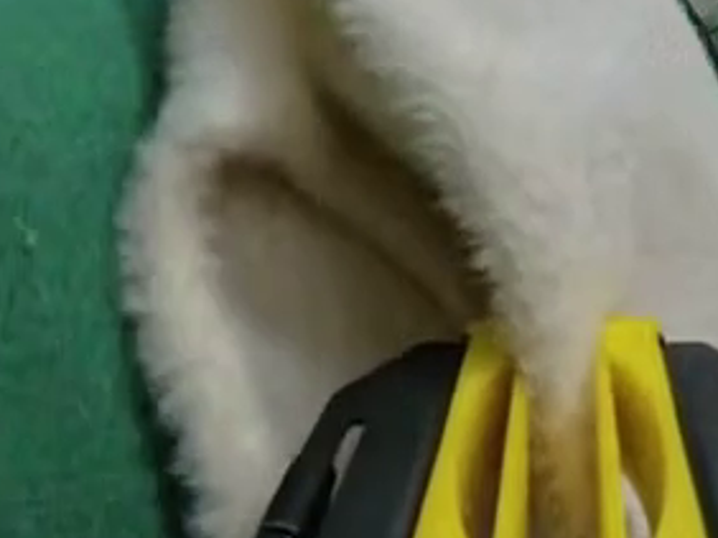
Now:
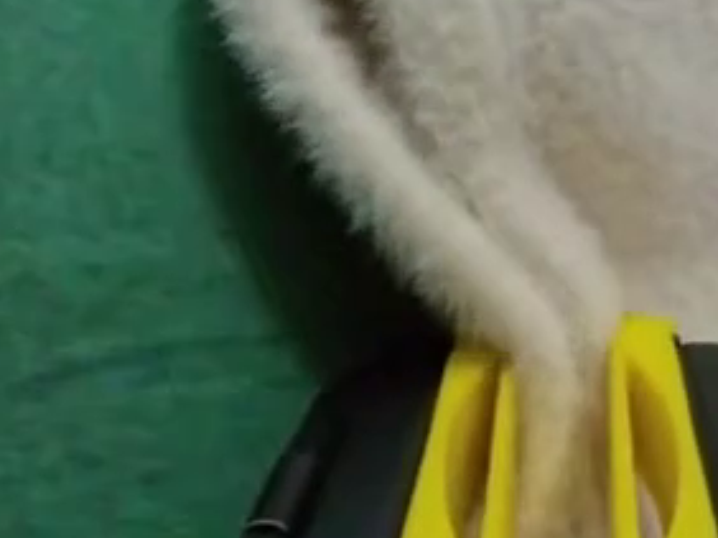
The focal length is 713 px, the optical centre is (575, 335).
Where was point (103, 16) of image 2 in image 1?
[99, 209]
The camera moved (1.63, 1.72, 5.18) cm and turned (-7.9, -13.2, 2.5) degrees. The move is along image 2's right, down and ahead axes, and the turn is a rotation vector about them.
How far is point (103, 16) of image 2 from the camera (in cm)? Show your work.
In image 1: (99, 209)
Lens distortion: too large to triangulate
Depth ≈ 12.5 cm
